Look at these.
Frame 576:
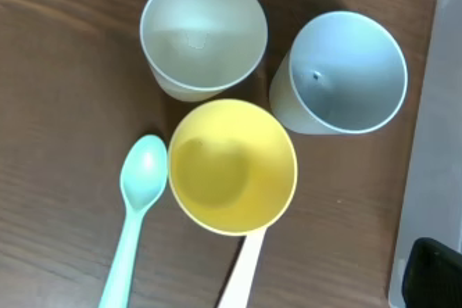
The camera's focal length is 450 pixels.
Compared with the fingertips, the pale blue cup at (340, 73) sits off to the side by 12cm to the right.
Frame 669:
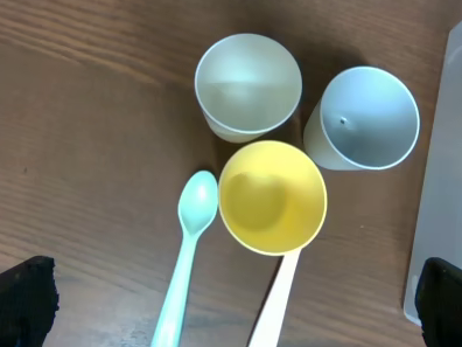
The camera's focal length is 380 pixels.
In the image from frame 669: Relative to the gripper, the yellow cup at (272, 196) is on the right.
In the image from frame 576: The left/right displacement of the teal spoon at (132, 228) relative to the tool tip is 4cm to the left.
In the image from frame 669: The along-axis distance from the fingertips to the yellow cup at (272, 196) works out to 21cm.
